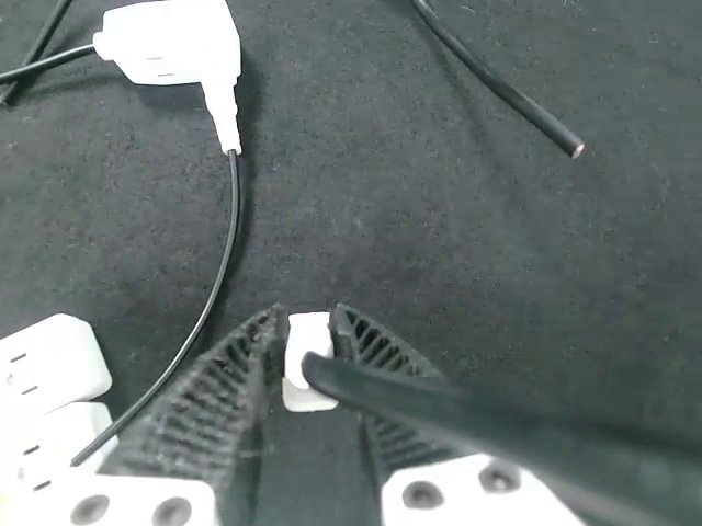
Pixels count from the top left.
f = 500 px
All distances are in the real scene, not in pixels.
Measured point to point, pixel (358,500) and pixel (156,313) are 10cm apart.
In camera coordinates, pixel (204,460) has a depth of 9cm.
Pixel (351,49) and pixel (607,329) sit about 16cm from each other.
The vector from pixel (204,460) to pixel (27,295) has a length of 14cm.
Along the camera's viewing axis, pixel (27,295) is 19cm out.
